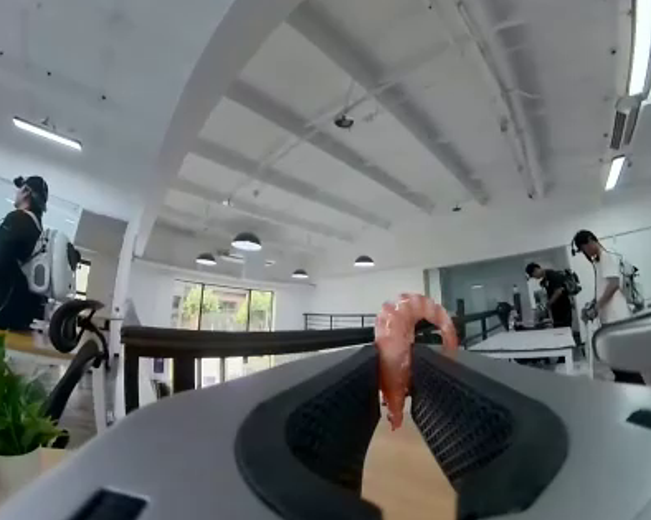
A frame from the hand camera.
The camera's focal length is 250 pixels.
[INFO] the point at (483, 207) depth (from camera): 4.9 meters
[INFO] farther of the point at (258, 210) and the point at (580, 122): the point at (258, 210)
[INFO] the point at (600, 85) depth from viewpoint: 1.3 meters
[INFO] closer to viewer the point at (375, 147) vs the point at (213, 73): the point at (213, 73)
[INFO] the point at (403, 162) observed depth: 4.0 meters
